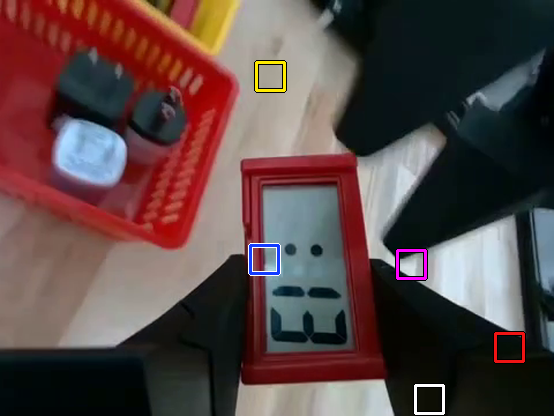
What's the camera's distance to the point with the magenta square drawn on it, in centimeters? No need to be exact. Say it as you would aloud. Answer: thirty-seven centimetres
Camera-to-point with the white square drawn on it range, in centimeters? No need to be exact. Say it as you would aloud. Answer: seven centimetres
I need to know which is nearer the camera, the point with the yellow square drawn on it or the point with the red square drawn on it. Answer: the point with the red square drawn on it
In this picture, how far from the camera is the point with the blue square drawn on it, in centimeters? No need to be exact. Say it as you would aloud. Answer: ten centimetres
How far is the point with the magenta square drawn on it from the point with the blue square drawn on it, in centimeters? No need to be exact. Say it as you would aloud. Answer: thirty-one centimetres
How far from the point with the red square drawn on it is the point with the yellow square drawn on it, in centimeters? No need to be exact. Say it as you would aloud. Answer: thirty centimetres
